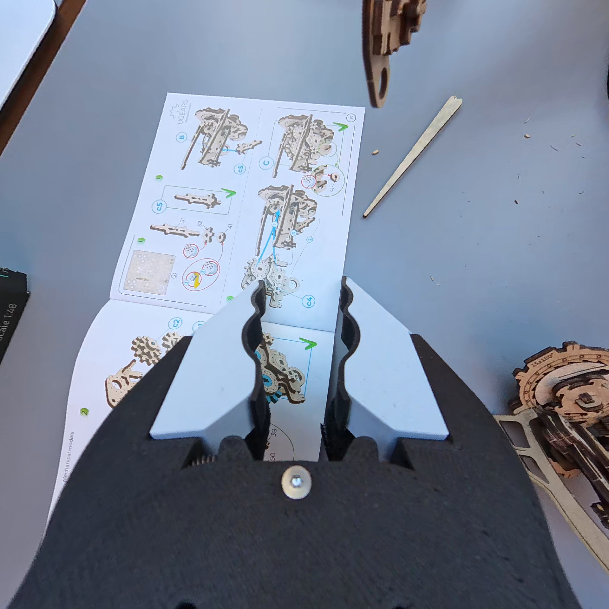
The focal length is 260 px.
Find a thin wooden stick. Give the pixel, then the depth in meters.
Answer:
[413, 156], 0.164 meters

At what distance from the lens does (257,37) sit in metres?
0.190

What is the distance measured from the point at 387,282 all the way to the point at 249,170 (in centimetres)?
11.7

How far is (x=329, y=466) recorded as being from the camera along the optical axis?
5.3 centimetres

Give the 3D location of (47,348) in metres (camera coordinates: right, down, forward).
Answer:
(-0.157, 0.027, 0.157)

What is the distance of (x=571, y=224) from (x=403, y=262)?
10.3cm

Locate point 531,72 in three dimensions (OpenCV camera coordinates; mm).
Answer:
(154, -157, 173)

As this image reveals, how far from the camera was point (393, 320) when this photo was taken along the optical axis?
0.100 meters

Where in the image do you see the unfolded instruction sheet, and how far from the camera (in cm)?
[204, 204], 16.8 cm

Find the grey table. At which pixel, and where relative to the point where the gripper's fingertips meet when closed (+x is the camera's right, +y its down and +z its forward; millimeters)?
[494,247], offset (115, -20, 1)

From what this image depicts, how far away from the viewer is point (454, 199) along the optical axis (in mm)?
161

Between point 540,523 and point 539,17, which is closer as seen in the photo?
point 540,523

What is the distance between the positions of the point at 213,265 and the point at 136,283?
4.9 centimetres

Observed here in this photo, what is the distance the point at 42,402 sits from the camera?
15.1cm

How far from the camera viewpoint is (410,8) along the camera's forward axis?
0.078m

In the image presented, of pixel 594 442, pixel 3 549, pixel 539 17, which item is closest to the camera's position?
pixel 594 442

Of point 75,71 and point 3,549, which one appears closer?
point 3,549

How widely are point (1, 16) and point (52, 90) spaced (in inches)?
3.26

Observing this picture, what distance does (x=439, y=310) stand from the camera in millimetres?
149

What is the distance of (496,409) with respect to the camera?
0.454 feet
